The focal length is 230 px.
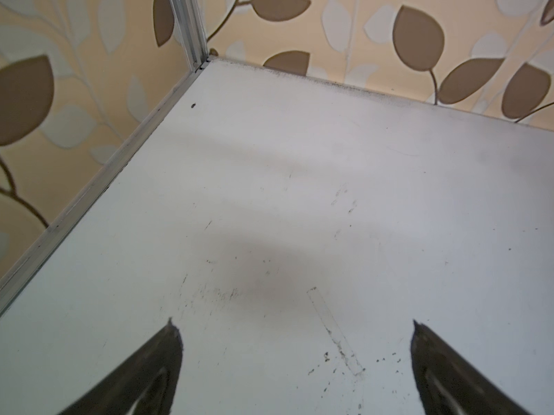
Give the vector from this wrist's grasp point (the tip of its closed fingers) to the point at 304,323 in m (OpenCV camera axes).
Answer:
(0.022, 0.060, 0.141)

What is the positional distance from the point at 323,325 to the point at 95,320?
22.4cm

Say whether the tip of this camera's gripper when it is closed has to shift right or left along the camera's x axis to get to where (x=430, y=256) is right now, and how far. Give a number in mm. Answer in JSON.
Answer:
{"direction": "right", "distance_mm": 180}

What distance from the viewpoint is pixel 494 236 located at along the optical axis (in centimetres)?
28.1

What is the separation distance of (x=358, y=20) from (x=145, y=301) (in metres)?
0.51

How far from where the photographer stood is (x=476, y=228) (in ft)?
0.94

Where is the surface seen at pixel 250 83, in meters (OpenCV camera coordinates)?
(-0.049, -0.221, 0.448)

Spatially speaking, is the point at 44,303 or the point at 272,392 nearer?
the point at 272,392

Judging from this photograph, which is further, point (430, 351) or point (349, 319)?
point (349, 319)

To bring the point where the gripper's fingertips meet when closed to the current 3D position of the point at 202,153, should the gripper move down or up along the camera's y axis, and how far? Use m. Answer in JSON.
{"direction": "up", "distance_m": 0.126}

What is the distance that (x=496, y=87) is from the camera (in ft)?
1.30

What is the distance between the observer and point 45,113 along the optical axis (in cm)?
30.9

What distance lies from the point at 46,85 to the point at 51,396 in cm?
31.1

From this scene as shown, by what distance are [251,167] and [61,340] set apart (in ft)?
0.84

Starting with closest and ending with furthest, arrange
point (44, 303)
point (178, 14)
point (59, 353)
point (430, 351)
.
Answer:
1. point (430, 351)
2. point (59, 353)
3. point (44, 303)
4. point (178, 14)

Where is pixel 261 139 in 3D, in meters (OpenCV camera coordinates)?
(-0.023, -0.101, 0.371)

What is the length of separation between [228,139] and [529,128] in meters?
0.55

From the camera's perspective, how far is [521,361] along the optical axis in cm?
21.1

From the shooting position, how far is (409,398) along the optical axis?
20.1 cm

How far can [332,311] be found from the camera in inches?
9.47

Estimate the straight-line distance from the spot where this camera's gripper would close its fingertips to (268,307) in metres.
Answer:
0.16

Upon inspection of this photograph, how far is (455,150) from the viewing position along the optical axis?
0.36 meters

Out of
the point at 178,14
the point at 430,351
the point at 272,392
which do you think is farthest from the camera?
the point at 178,14

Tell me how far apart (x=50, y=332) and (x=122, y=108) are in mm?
314

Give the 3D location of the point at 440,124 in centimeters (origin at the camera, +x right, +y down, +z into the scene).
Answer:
(29.8, -14.1, 39.5)

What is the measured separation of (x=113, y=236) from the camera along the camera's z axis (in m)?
0.29

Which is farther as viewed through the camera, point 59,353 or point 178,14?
point 178,14
